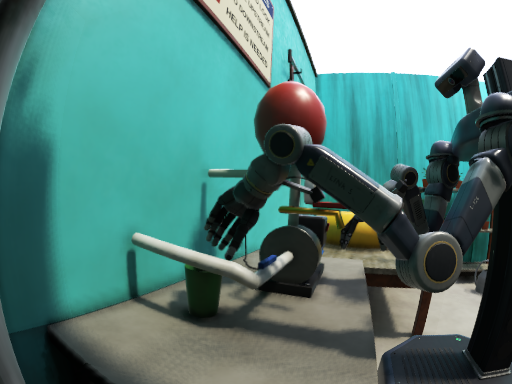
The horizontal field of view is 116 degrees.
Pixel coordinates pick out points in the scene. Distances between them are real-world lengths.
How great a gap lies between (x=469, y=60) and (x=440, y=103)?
253.0 cm

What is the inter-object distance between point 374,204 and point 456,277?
0.174 m

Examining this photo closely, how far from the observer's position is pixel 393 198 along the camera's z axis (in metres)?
0.329

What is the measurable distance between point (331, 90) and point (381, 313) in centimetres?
244.2

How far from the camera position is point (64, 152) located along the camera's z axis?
33.6cm

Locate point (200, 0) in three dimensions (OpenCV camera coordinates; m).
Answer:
(-0.172, -0.594, 0.613)

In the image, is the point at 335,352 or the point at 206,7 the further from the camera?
the point at 206,7

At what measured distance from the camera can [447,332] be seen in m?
1.037

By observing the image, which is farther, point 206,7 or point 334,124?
point 334,124

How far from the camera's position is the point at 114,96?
424 mm

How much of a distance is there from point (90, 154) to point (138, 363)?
0.357 metres

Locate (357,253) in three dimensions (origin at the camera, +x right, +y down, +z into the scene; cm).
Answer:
(68.1, 41.2, 156.6)

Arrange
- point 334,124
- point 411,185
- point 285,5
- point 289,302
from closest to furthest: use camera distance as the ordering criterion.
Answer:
1. point 289,302
2. point 411,185
3. point 285,5
4. point 334,124

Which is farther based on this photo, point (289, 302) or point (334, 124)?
point (334, 124)

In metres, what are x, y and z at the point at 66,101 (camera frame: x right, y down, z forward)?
(-0.322, -0.154, 0.325)

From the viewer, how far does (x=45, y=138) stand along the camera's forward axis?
298mm

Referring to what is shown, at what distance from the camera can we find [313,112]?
1.903 feet

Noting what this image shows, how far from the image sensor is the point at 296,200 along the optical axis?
0.637 metres

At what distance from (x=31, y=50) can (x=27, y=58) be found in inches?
0.61

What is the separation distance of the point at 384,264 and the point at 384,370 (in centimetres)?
76.2

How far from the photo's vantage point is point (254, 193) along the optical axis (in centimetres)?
42.9

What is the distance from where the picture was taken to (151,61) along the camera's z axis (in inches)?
19.81

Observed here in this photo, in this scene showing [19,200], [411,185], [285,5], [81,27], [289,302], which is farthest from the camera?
[285,5]
